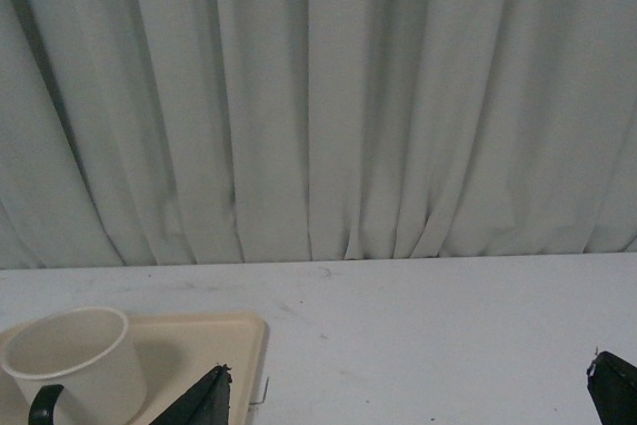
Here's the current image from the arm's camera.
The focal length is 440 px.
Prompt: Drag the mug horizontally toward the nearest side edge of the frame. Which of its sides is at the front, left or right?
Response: left

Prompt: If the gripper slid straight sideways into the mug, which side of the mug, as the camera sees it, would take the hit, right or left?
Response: right

